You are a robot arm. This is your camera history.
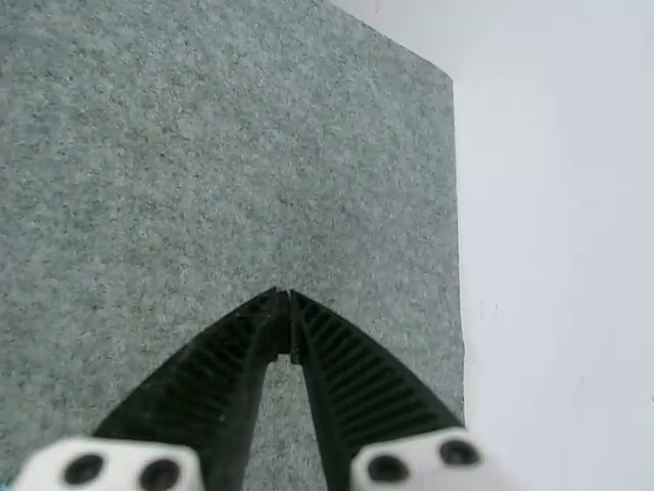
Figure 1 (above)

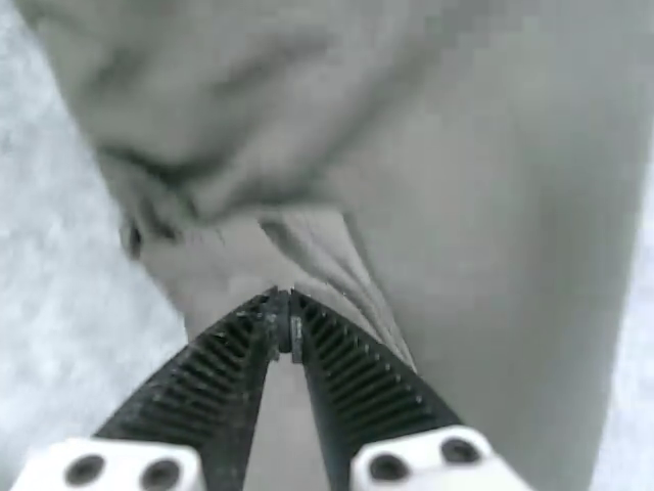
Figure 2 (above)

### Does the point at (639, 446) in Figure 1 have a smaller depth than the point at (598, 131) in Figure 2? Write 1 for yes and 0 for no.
0

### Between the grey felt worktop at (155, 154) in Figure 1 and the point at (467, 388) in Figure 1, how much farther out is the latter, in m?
0.096 meters

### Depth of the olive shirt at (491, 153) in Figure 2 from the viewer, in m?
0.135 meters

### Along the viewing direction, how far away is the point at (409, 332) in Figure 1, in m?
0.352 meters

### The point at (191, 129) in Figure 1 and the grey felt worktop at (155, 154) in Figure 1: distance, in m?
0.029 meters

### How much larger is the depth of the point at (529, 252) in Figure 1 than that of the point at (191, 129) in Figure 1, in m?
0.064 meters

